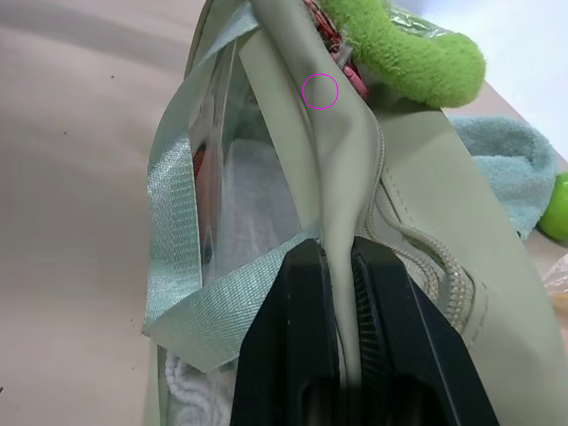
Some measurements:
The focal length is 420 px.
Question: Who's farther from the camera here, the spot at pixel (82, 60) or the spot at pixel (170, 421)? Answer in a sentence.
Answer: Looking at the spot at pixel (82, 60) and the spot at pixel (170, 421), the one further back is the spot at pixel (82, 60).

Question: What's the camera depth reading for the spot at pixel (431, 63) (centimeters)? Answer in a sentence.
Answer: The camera sees the spot at pixel (431, 63) at a depth of 12.8 cm.

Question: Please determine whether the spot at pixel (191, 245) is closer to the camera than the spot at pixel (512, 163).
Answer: yep

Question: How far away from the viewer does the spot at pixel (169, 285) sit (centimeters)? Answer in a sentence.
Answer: The scene depth at the spot at pixel (169, 285) is 17.8 cm.

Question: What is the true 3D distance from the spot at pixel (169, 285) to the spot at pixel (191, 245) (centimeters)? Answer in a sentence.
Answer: Going straight from the spot at pixel (169, 285) to the spot at pixel (191, 245) covers 2.3 cm.

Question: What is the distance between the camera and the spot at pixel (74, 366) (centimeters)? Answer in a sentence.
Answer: From where the picture was taken, the spot at pixel (74, 366) is about 18.2 cm away.

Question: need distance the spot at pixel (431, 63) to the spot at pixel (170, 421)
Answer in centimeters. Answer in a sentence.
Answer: Going straight from the spot at pixel (431, 63) to the spot at pixel (170, 421) covers 17.6 cm.

